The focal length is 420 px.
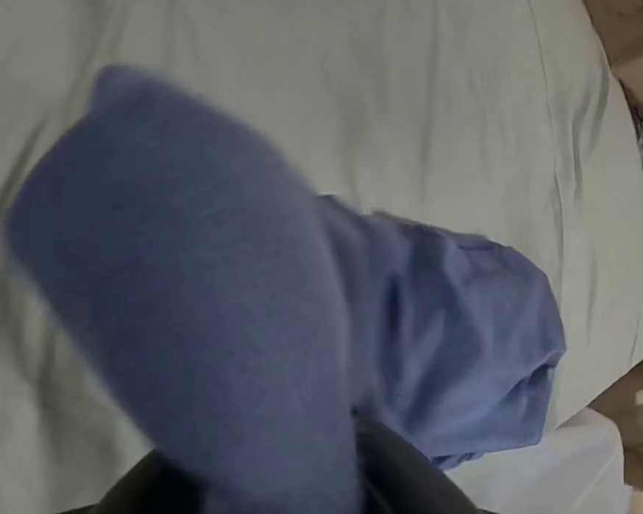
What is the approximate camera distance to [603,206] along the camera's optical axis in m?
0.536

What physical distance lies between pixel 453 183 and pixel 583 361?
0.309 meters

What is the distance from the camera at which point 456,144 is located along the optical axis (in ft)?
1.136

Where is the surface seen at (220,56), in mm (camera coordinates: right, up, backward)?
(-62, 124, -235)

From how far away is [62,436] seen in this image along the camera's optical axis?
0.563 feet

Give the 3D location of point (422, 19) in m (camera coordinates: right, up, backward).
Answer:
(0.101, 0.223, -0.349)

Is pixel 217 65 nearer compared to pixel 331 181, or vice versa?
pixel 217 65

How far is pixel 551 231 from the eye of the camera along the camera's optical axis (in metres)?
0.424

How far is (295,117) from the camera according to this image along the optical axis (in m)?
0.260

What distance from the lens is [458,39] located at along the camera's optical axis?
37.8 cm

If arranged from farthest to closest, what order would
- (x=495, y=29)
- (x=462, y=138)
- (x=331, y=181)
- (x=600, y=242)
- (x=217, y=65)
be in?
(x=600, y=242) > (x=495, y=29) > (x=462, y=138) > (x=331, y=181) > (x=217, y=65)

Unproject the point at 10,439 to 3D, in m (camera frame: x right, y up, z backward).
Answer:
(-0.149, -0.096, -0.157)

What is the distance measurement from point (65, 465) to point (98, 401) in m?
0.041

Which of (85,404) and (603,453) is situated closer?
(85,404)

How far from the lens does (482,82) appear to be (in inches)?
15.22

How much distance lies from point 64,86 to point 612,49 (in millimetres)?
1033

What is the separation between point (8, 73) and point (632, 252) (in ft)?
2.746

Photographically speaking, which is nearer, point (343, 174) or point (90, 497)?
point (90, 497)

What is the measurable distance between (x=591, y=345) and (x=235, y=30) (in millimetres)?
532

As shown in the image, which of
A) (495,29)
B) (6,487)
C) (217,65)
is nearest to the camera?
(6,487)

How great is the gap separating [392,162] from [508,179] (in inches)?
6.29

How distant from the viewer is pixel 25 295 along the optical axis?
0.169 meters

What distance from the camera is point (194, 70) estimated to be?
8.83 inches
